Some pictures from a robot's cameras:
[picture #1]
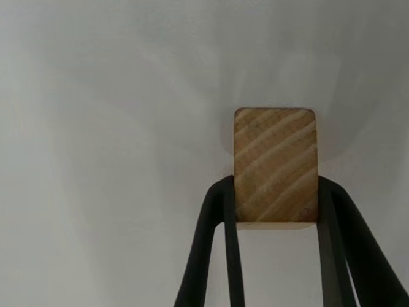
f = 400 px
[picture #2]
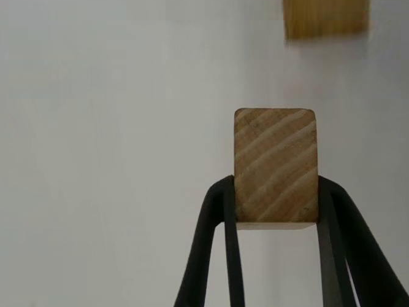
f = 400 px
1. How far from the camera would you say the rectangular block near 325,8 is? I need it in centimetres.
about 13.3 cm
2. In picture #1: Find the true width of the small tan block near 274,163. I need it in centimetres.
about 2.4 cm
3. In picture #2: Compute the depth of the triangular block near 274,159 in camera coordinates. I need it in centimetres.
about 12.0 cm
